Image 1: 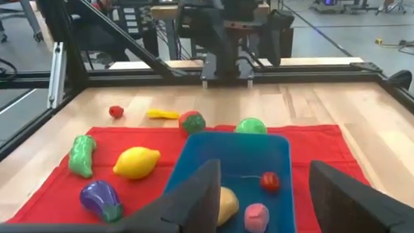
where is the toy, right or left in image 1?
Left
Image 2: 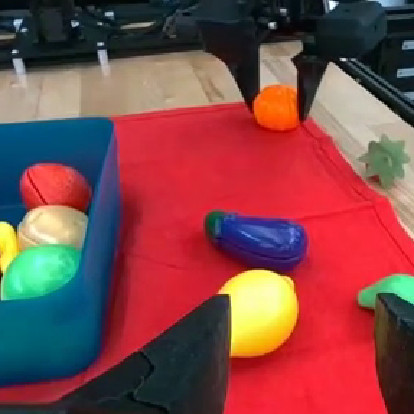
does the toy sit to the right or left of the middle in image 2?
Right
